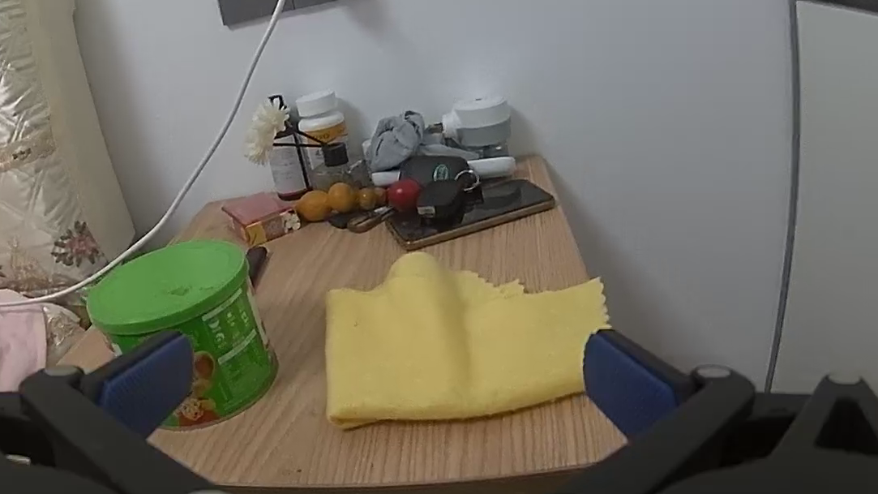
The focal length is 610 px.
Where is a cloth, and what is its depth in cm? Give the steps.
Location: (451, 350)
Edge pixels: (325, 344), (609, 323)
Span in the image = sqrt((609 - 325)^2 + (344 - 323)^2) = 285 px
Real span: about 15.5 cm
Depth = focal length * real span / span in the image = 610 * 15.5 / 285 = 33.2 cm
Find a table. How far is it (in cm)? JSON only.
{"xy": [321, 260], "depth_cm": 47.7}
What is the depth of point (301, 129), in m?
0.59
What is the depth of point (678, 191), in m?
0.60
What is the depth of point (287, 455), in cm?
27.3
